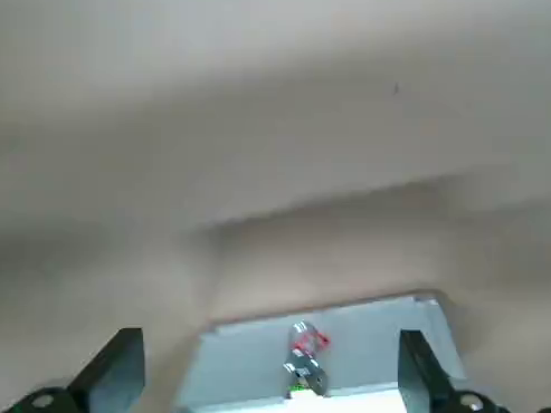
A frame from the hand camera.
[request] Who's closer to the camera, the point at 216,279 or the point at 393,134?
[reply] point at 393,134
[request] Who's closer to the camera, the point at 532,392 or the point at 252,128?
[reply] point at 252,128
[request] Who's closer to the camera, the point at 480,156 or the point at 539,347?
[reply] point at 480,156
[request] Give the depth of the point at 11,106 relative to the camera. (Unit: cm)
[reply] 39.8
